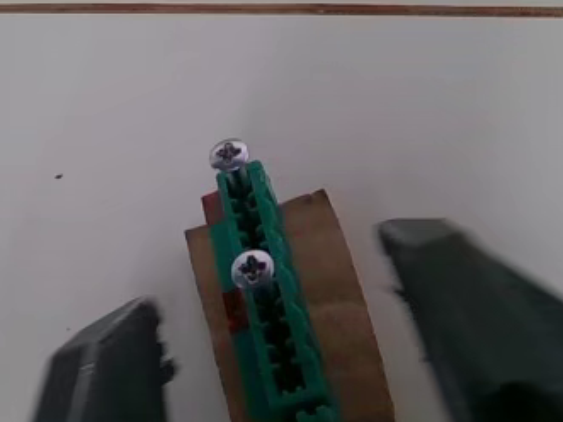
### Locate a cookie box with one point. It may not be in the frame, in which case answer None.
None

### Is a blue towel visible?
nope

